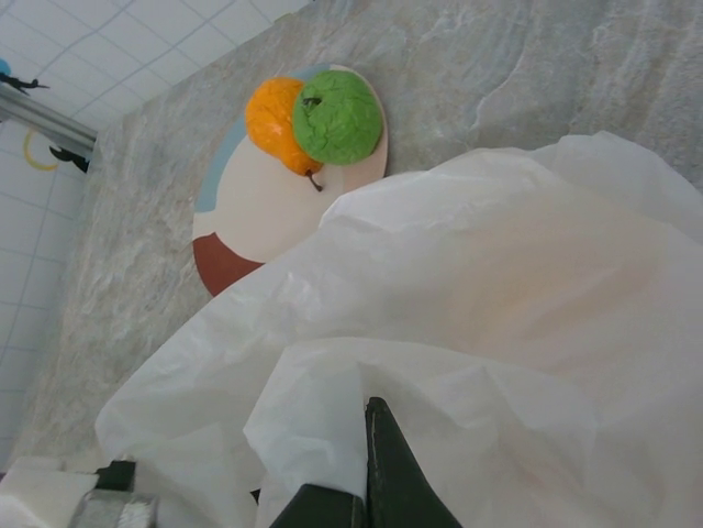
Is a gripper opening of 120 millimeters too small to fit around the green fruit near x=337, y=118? No
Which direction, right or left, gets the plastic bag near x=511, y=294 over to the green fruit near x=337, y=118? left
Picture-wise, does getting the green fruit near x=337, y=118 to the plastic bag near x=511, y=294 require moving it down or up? down
